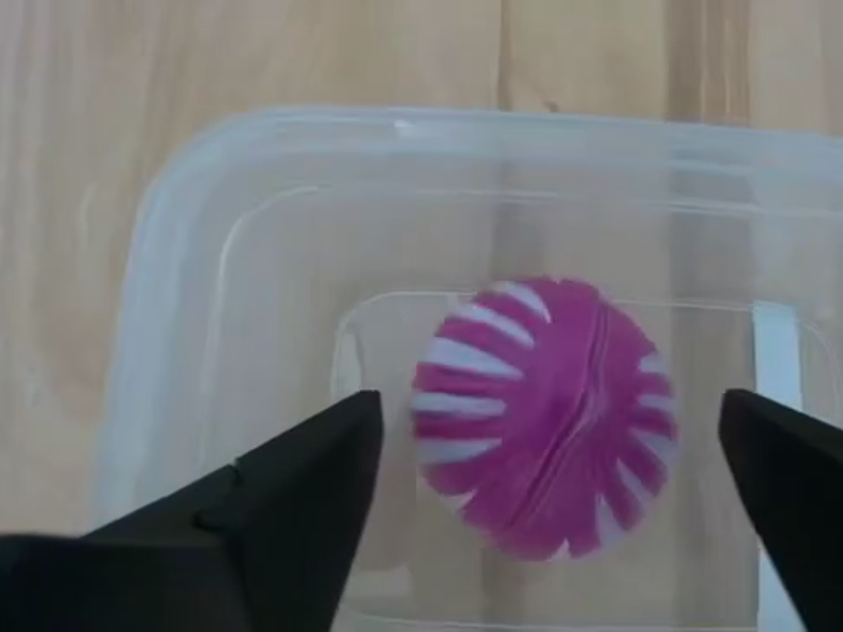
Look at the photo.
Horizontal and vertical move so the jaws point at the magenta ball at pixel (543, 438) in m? left: 0.003m / down: 0.001m
